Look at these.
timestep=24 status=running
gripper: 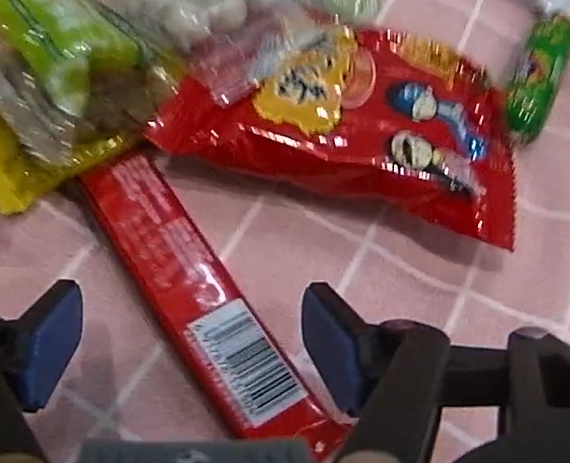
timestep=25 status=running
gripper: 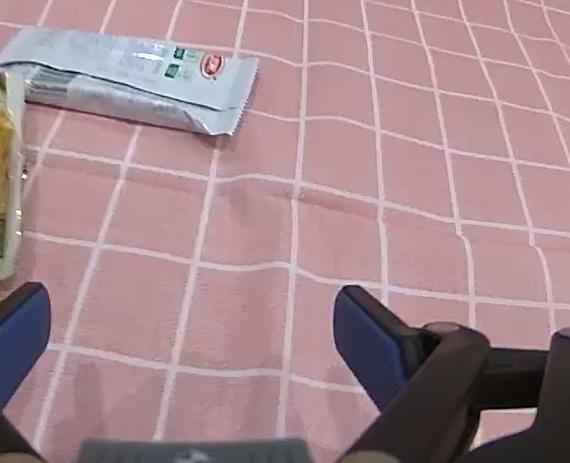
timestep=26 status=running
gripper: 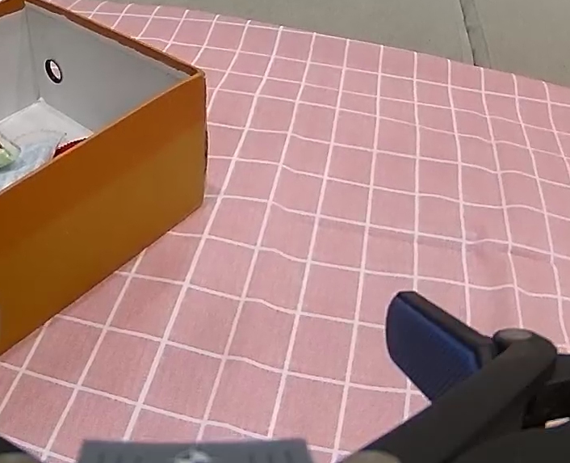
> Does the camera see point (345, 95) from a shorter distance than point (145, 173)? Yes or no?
no
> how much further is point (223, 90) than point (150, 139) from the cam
20.4 cm
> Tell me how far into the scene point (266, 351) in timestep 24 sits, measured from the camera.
16.8 cm
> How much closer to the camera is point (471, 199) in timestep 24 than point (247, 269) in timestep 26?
22.3 cm
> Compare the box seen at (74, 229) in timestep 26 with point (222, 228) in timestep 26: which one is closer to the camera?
the box seen at (74, 229) in timestep 26
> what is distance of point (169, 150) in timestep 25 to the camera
26.2 cm
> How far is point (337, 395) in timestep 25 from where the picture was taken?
20.4 cm
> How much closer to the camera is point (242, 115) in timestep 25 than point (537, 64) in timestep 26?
39.1 cm
